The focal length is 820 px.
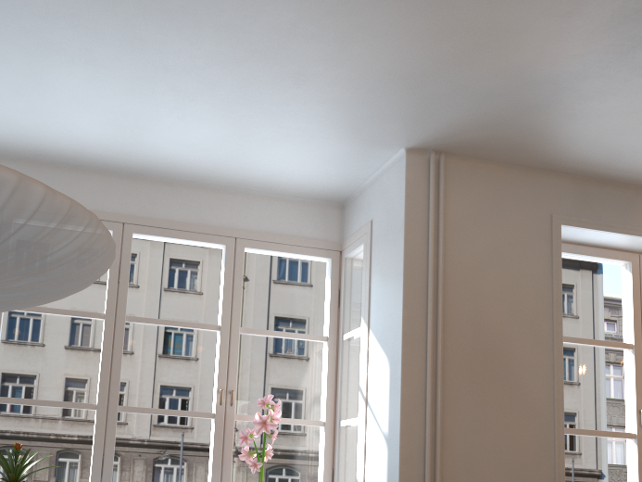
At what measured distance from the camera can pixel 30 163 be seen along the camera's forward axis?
15.7 feet

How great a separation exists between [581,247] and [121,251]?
2.73 metres

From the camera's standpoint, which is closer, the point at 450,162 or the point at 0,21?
the point at 0,21

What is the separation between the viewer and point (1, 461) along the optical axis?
13.7 feet

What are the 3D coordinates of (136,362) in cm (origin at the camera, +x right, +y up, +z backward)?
(-1314, -864, -5725)

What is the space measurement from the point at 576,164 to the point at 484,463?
172cm

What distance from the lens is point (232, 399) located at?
15.6 ft

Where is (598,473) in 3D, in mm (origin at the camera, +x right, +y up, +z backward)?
(16512, -13779, -48543)

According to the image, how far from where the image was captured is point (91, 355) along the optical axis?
5723 cm

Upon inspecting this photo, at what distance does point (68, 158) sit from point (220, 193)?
0.94 metres

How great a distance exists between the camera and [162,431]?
183 ft

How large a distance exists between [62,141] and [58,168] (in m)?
0.34

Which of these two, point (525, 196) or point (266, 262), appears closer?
point (525, 196)

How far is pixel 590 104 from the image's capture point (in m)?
3.99

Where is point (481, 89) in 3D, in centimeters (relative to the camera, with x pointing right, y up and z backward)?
(72, 68, -388)

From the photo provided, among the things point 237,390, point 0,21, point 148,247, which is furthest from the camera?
point 148,247

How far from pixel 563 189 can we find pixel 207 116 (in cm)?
206

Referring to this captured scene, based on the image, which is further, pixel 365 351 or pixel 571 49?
pixel 365 351

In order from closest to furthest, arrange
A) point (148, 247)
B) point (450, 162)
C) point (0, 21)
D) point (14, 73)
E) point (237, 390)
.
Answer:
1. point (0, 21)
2. point (14, 73)
3. point (450, 162)
4. point (237, 390)
5. point (148, 247)

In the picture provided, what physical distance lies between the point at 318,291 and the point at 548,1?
175 ft

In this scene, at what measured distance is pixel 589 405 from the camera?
164ft

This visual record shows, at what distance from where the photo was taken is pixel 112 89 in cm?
396

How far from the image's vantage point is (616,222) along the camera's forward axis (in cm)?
485
